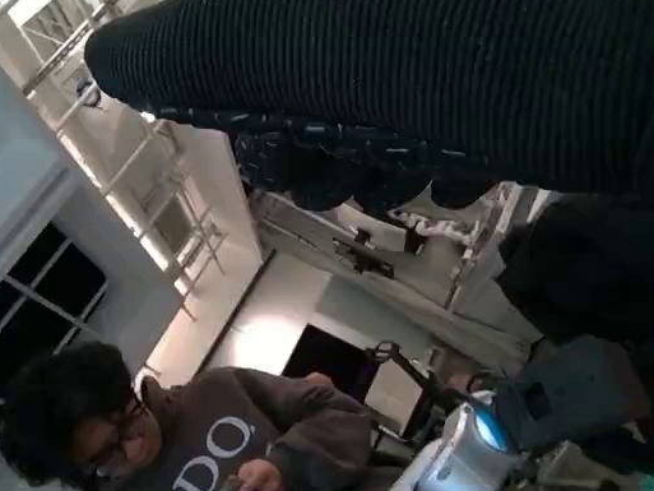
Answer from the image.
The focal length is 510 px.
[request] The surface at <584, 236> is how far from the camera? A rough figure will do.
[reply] 1.19 m
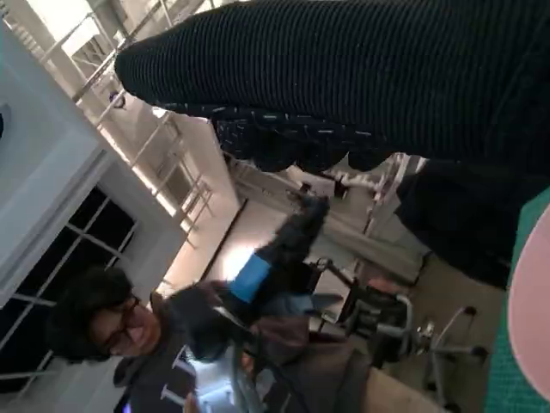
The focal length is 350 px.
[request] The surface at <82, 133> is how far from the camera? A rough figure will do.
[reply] 2.05 m
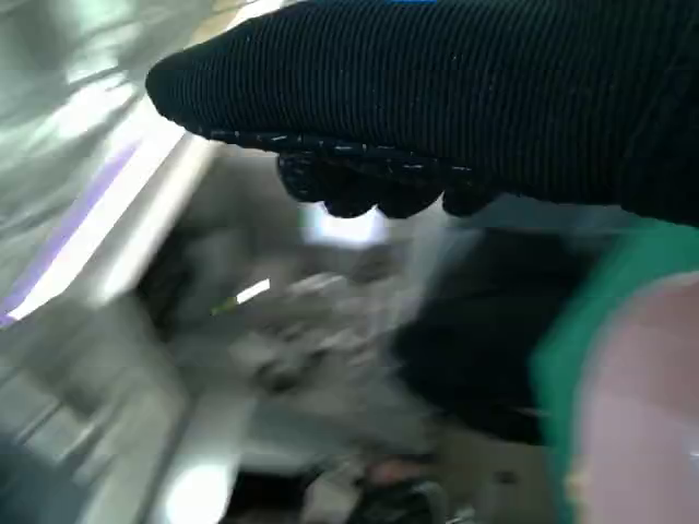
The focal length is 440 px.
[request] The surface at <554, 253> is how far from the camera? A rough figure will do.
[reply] 1.33 m
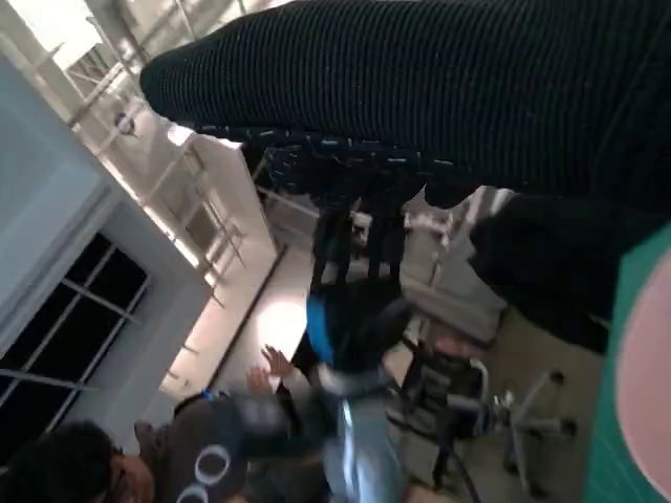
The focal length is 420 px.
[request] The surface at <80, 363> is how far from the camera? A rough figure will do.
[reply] 3.00 m
